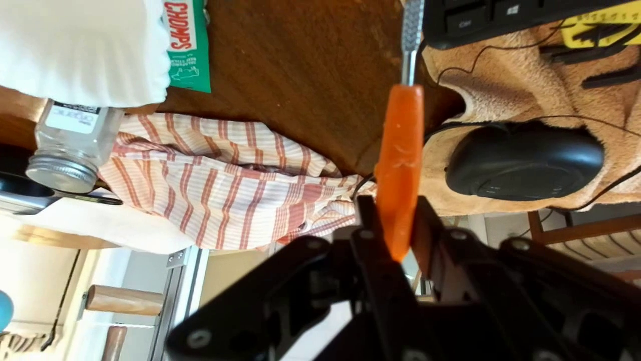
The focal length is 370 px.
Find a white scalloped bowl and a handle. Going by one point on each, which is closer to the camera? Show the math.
White scalloped bowl: pixel (83, 46), depth ≈ 26.8 cm
Handle: pixel (397, 171), depth ≈ 15.0 cm
Comparison: 15.0 < 26.8
Answer: handle
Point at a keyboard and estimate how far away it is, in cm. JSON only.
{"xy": [461, 21], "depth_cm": 19.9}
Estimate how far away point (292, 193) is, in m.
0.432
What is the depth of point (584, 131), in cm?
33.4
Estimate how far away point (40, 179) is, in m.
0.273
